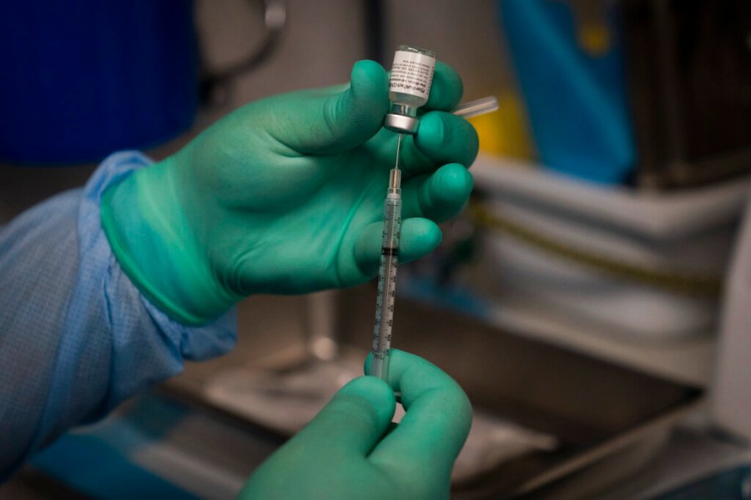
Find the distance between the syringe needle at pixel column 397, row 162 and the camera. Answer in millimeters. 545 millimeters
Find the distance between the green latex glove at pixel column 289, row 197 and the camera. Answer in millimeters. 579 millimeters
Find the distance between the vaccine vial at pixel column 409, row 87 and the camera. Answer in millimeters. 511 millimeters
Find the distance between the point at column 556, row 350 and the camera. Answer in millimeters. 815 millimeters
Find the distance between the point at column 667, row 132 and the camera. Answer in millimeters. 850 millimeters
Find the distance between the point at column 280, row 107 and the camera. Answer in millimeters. 559 millimeters
